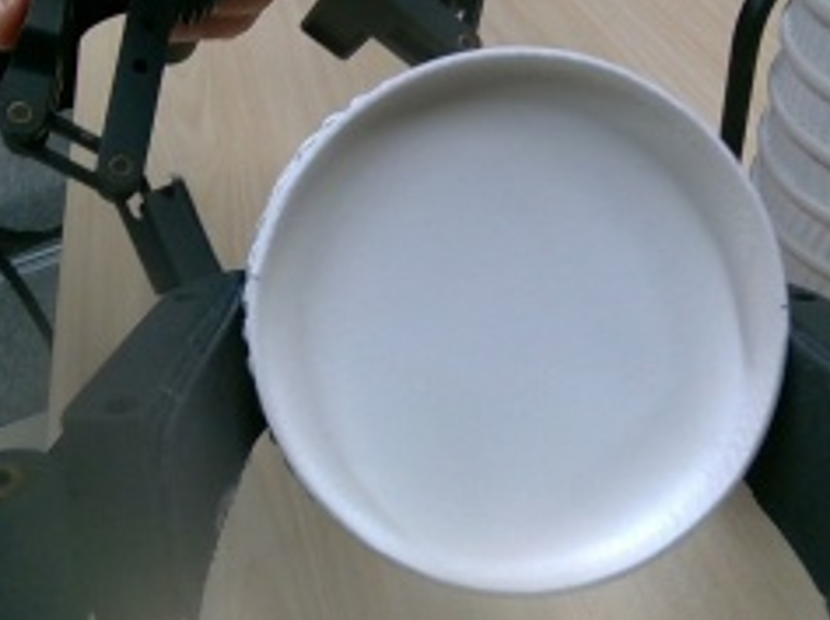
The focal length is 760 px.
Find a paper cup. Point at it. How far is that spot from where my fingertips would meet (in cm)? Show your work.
Where the fingertips would meet: at (475, 319), depth: about 11.2 cm
Paper cup: at (516, 288), depth: about 8.3 cm
Ahead = object depth - fingertip depth = 8.3 - 11.2 = -2.9 cm
Right of the fingertips: about 0.2 cm
Down from the fingertips: about -0.5 cm
Total distance = sqrt(ahead^2 + right^2 + down^2) = sqrt((-2.9)^2 + 0.2^2 + (-0.5)^2) = 2.9 cm
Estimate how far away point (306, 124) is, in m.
0.396
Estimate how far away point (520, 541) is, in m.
0.082
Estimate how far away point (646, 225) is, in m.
0.082
